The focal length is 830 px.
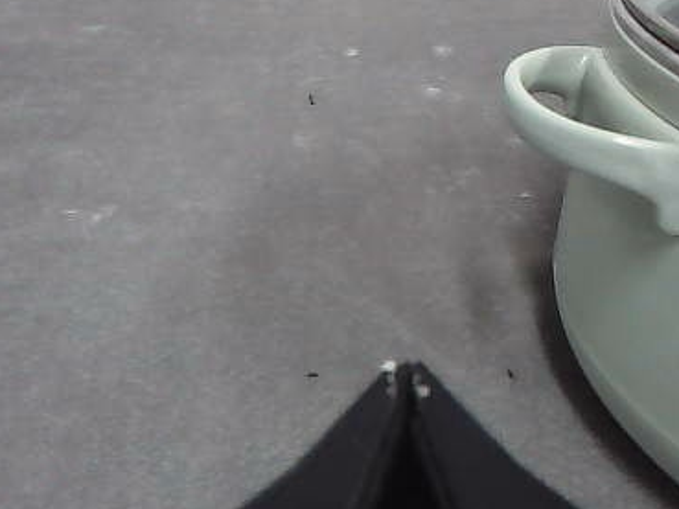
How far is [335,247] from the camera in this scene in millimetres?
375

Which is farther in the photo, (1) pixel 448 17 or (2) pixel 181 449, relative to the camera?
(1) pixel 448 17

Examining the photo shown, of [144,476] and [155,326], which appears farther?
[155,326]

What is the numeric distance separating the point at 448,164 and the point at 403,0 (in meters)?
0.280

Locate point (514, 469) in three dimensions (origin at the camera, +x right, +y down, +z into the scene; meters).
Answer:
(0.020, 0.025, 0.096)

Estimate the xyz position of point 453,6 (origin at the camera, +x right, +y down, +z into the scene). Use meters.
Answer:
(0.091, -0.198, 0.654)

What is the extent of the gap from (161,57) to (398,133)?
0.624 ft

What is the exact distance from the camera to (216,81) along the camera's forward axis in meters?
0.532

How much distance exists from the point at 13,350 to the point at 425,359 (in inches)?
6.02

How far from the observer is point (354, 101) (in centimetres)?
50.6

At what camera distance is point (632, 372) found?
0.243 meters

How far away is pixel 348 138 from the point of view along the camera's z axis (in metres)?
0.464

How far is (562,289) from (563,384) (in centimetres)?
3.7

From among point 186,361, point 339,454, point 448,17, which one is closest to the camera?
point 339,454

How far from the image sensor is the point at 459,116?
19.18 inches

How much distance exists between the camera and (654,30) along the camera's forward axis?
21.7 centimetres

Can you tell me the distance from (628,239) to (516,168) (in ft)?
0.684

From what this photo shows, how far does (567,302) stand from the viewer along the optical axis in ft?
0.918

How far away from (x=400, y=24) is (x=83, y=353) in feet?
1.288

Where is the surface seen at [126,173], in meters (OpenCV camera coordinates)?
(-0.108, -0.041, 0.434)

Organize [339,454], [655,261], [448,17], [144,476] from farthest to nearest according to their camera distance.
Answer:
[448,17] → [144,476] → [655,261] → [339,454]

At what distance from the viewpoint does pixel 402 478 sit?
115 millimetres
